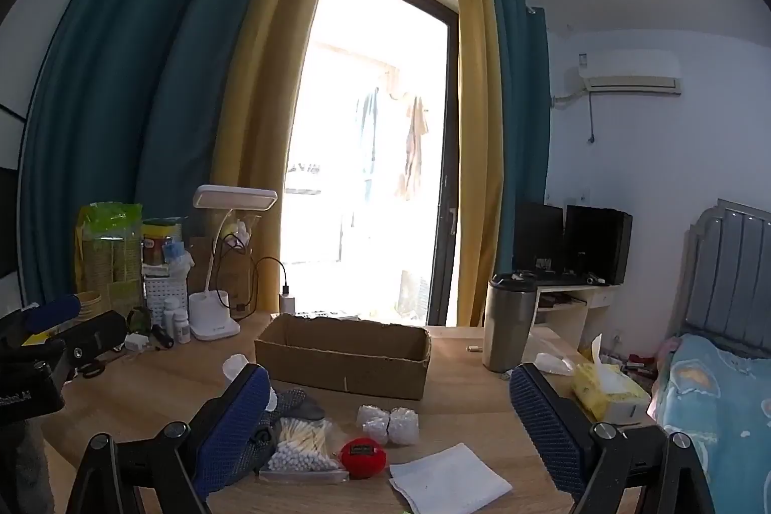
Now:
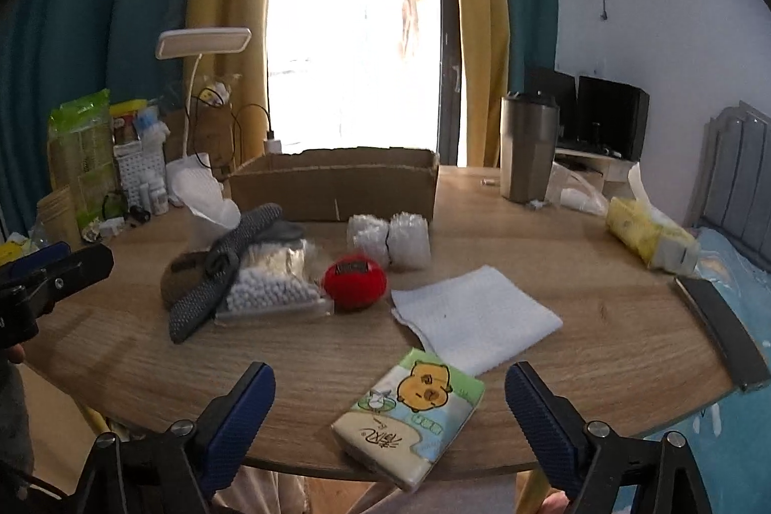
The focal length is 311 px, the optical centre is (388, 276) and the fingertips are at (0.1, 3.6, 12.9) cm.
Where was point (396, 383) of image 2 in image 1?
out of view
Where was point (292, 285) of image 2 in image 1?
[318, 459]
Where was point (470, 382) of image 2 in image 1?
out of view
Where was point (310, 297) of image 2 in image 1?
[331, 468]
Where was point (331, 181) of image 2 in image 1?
[342, 362]
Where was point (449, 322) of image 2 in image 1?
[429, 491]
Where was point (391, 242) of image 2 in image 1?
[391, 430]
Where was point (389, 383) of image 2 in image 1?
out of view
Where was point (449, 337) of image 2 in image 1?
[428, 501]
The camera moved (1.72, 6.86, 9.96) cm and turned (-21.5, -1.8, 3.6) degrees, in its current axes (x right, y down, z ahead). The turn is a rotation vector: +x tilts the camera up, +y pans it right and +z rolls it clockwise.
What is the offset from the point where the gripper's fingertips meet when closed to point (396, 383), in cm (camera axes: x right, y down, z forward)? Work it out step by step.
In image 1: out of view, so can't triangulate
Depth ≈ 14.2 cm
Right of the camera ≈ 0.4 cm
Down from the camera ≈ 5.1 cm
Offset = (right, down, depth) - fingertips = (0.4, 5.1, 14.2) - (0.1, 3.6, 12.9) = (0.3, 1.5, 1.3) cm
Between the fingers? maybe
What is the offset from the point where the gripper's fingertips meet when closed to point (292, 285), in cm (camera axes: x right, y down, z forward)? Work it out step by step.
In image 1: (318, 459)
Lens distortion: too large to triangulate
Depth ≈ 21.3 cm
Right of the camera ≈ -6.8 cm
Down from the camera ≈ 0.6 cm
Offset = (right, down, depth) - fingertips = (-6.8, 0.6, 21.3) - (0.1, 3.6, 12.9) = (-6.9, -3.0, 8.4) cm
Between the fingers? no
